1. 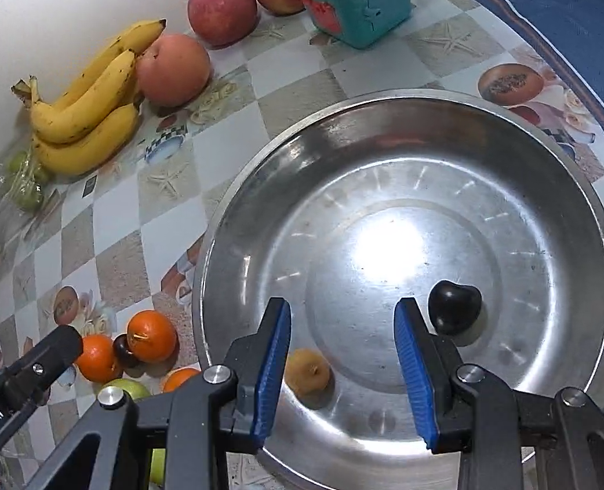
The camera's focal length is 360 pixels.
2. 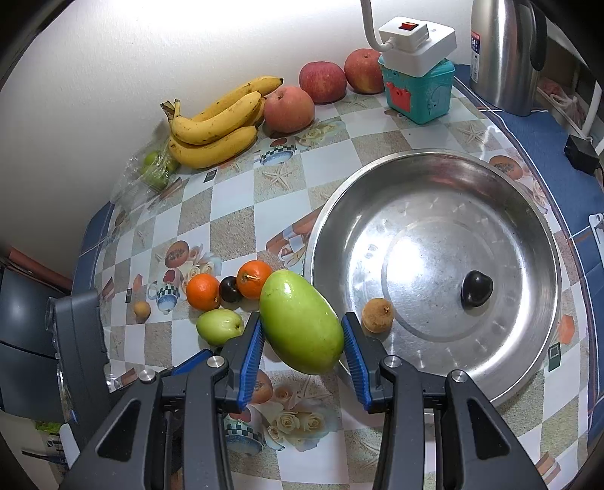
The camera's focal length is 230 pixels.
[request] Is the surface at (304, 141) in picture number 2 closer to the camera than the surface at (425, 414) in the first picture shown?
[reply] No.
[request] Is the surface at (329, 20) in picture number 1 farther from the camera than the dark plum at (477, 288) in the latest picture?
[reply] Yes.
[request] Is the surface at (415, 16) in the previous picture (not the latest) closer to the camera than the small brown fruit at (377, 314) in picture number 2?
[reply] No.
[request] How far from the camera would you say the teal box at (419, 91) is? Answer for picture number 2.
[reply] Around 190mm.
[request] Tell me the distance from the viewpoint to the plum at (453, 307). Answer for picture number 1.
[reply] Around 165mm.
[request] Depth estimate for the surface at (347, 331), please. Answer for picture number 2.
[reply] Around 105mm.
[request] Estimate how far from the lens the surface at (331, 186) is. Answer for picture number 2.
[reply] Around 247mm.
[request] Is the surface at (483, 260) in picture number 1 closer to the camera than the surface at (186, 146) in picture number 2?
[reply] Yes.
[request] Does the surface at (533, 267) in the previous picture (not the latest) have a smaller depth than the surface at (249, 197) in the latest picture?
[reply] Yes.
